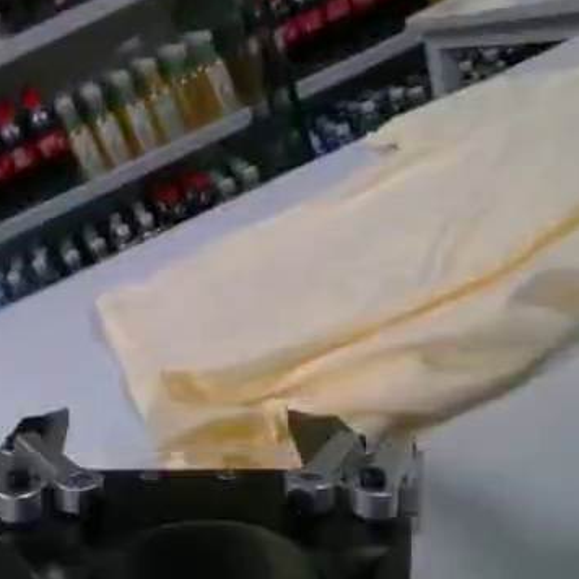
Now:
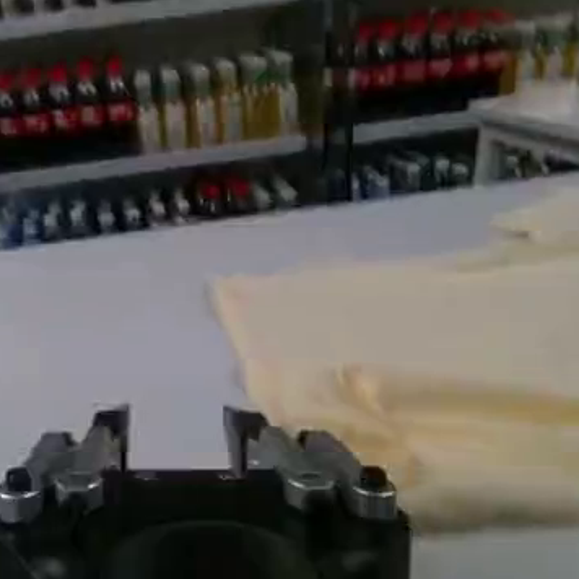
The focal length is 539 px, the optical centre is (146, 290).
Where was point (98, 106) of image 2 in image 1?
[27, 145]
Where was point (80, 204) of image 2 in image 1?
[40, 251]
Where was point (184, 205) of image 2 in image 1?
[147, 218]
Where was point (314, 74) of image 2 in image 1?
[238, 43]
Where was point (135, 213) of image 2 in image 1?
[100, 242]
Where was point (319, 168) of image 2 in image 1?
[272, 136]
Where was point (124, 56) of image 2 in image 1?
[41, 84]
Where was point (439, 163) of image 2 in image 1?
[394, 93]
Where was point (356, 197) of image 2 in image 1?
[319, 153]
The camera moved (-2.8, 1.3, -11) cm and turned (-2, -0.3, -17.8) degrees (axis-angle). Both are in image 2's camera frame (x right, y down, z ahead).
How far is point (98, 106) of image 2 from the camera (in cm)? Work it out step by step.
Match in image 1: (27, 145)
Lens distortion: small
With the camera's turn undone = (27, 145) rotated by (2, 0.3, 17.8) degrees = (82, 96)
Disparity in x = 82 - 98 = -16 px
Pixels from centre = 82 - 146 = -64 px
Depth = (focal length * move right - pixels from centre * move ahead) / disparity = (539 * (-2.8) - (-64) * (-11)) / (-16) = (-1509.2 - 704) / (-16) = -2213.2 / (-16) = 138.3 cm
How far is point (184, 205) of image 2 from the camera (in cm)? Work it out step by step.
Match in image 1: (147, 218)
Lens distortion: small
With the camera's turn undone = (147, 218) rotated by (2, 0.3, 17.8) degrees = (175, 203)
Disparity in x = 175 - 184 = -9 px, too small to triangulate
Estimated depth: about 148.8 cm
